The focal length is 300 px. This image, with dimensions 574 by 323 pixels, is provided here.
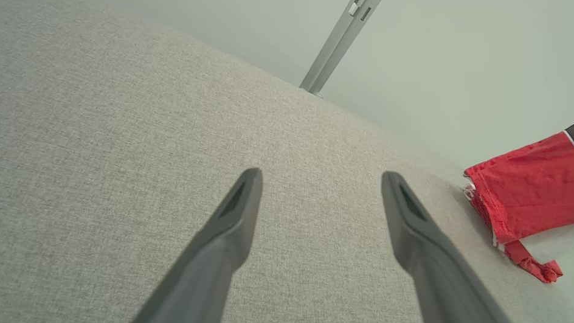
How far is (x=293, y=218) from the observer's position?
26.5cm

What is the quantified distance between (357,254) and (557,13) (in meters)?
0.945

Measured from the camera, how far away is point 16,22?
27.3 centimetres

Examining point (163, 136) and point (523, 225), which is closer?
point (163, 136)

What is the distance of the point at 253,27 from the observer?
0.704 metres

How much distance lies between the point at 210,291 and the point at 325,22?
74.8 centimetres

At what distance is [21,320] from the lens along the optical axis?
14.6cm

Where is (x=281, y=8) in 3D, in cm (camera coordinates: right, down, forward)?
(-1.2, -35.1, 68.2)

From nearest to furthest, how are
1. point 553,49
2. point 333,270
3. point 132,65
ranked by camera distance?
1. point 333,270
2. point 132,65
3. point 553,49

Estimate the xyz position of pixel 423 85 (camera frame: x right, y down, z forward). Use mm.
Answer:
(401, -224, 845)

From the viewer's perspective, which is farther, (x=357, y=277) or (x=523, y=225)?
(x=523, y=225)

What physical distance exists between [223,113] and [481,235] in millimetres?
412

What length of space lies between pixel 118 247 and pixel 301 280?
12.8cm

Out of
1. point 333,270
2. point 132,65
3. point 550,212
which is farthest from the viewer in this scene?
point 550,212

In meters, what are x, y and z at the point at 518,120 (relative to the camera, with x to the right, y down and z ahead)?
(0.796, -0.141, 0.951)

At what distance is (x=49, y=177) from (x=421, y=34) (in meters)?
0.822

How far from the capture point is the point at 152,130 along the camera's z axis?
257 millimetres

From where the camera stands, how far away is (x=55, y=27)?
293 millimetres

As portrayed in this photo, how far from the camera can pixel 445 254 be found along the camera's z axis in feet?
0.223

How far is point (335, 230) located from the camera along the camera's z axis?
0.278 meters

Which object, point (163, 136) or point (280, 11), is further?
point (280, 11)

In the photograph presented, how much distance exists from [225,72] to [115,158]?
0.208m

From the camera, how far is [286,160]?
1.028 feet
